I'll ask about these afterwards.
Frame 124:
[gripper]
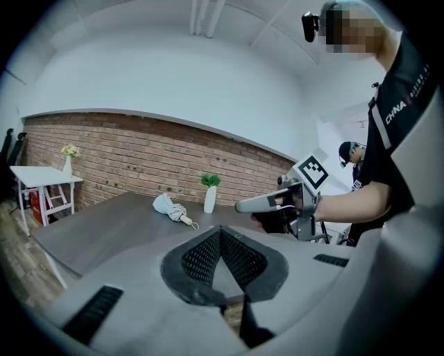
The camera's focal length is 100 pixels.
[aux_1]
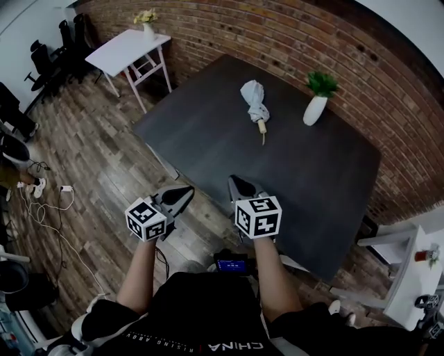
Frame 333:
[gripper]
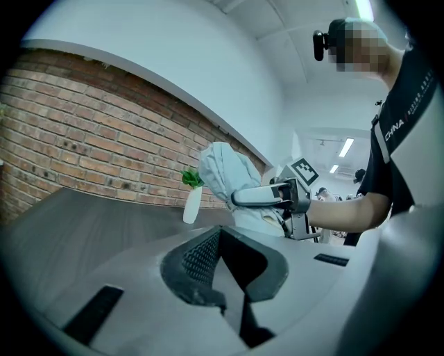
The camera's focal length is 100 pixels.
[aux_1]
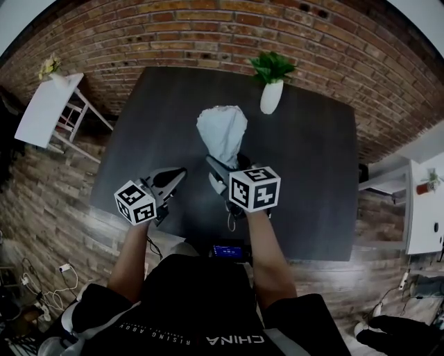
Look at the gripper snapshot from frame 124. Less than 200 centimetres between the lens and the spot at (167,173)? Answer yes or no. Yes
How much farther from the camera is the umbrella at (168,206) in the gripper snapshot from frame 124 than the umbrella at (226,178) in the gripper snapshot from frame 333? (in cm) 37.7 centimetres
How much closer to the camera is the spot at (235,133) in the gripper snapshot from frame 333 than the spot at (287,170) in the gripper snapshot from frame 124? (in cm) 47.5 centimetres
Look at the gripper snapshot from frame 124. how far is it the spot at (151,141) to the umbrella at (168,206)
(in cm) About 63.7 centimetres
